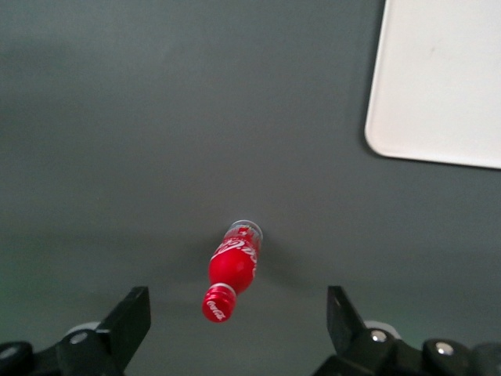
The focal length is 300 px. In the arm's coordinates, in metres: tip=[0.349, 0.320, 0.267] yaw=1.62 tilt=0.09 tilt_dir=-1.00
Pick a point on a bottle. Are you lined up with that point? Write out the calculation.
Bottle: at (233, 262)
Where the gripper would land: (262, 192)
Error right in the image ≈ -0.026 m
Error up in the image ≈ -0.053 m
Image right, in the arm's axes = (cos(yaw), sin(yaw)) = (cos(1.62), sin(1.62)) = (-0.049, 0.999)
Image up, in the arm's axes = (-sin(yaw), cos(yaw)) = (-0.999, -0.049)
Move = error right × image right + error up × image up = -0.026 × (-0.049, 0.999) + (-0.053) × (-0.999, -0.049) = (0.054, -0.023) m
Target = tip + move = (0.349, 0.320) + (0.054, -0.023) = (0.403, 0.297) m
Distance to move = √(0.054² + (-0.023)²) = 0.059 m
Lined up (within 0.02 m)? 0.059 ≥ 0.02, so no
